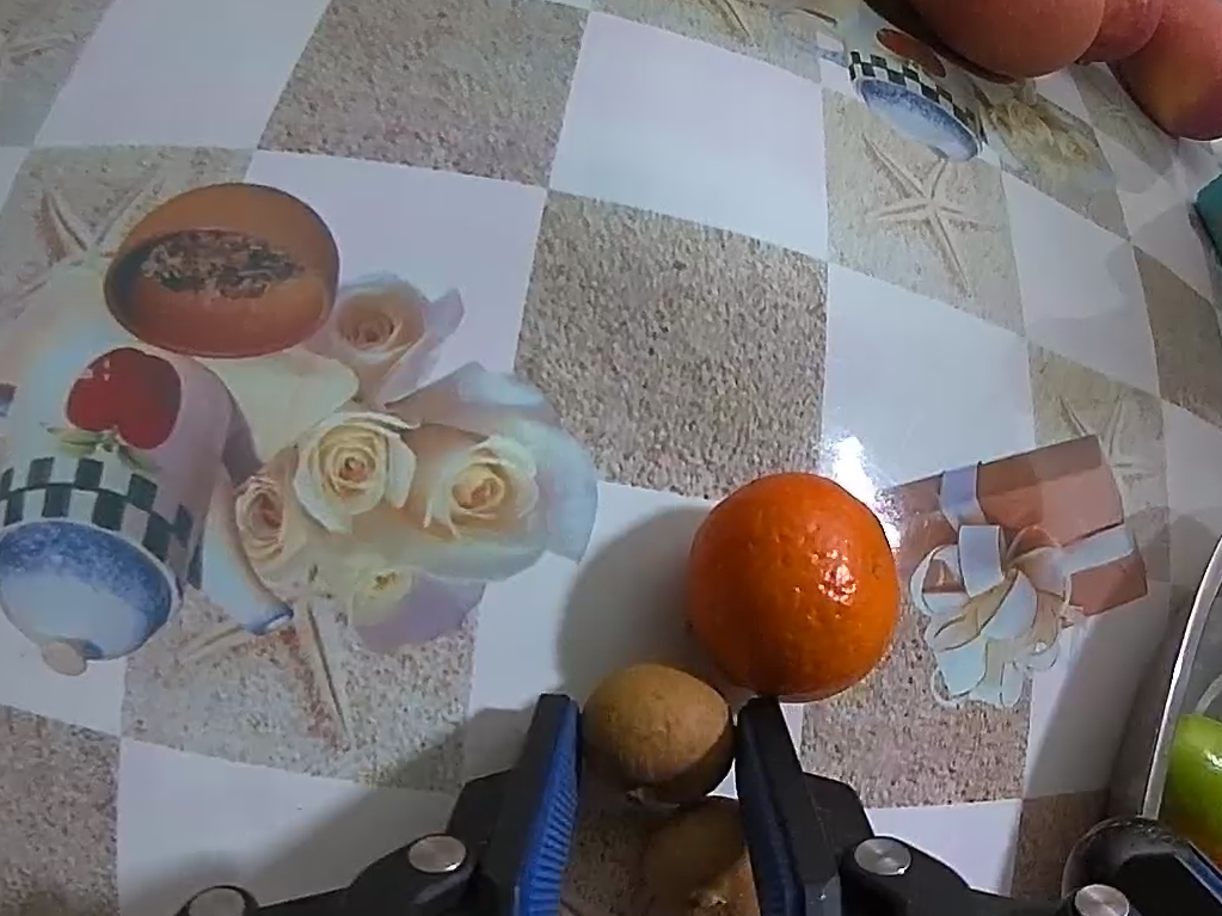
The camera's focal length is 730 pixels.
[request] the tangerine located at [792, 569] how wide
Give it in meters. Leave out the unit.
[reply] 0.037
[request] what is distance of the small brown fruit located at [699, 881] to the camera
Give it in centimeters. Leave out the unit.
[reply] 11.2
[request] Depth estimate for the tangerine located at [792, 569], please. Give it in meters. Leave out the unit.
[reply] 0.113
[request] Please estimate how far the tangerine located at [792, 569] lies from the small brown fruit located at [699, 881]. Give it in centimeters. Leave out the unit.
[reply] 5.5
